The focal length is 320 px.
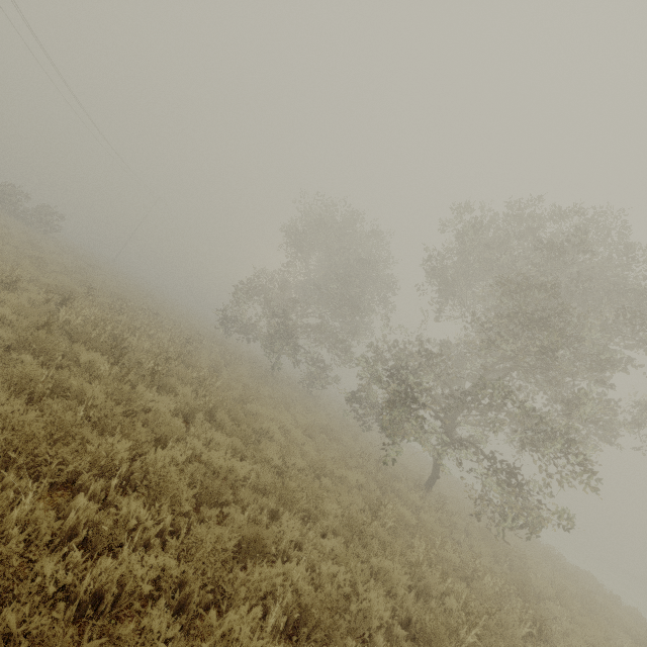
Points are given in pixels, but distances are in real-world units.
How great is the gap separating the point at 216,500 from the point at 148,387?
3.79m

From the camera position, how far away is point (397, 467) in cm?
1514

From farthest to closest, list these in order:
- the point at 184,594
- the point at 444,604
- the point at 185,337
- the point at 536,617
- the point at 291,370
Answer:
the point at 291,370 → the point at 185,337 → the point at 536,617 → the point at 444,604 → the point at 184,594

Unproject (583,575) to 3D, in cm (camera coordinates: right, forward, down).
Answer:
(1291, 1605, 1251)

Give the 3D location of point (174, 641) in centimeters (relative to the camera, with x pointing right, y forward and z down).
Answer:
(-133, 289, 284)

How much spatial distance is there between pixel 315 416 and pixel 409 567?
953 centimetres

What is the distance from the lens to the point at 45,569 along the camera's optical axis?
8.73ft

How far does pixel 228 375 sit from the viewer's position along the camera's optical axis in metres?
14.9

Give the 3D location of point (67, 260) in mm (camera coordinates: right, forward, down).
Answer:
(-16685, 21062, -4114)

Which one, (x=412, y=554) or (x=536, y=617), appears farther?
(x=536, y=617)

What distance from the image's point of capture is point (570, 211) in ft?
39.4

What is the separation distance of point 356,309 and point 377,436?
11.0 metres

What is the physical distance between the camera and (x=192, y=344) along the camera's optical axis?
1702 cm

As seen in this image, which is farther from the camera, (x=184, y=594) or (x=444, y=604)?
(x=444, y=604)

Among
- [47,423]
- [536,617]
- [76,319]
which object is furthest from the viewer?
[76,319]

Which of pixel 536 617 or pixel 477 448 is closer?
pixel 536 617

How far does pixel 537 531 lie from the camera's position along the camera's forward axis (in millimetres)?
10227

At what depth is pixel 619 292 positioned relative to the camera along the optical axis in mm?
11242

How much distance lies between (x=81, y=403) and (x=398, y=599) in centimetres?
622

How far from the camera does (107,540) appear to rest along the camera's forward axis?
135 inches

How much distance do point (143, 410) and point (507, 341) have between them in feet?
35.0

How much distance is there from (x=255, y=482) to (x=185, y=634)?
11.4ft

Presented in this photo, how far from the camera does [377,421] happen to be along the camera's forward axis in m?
17.4
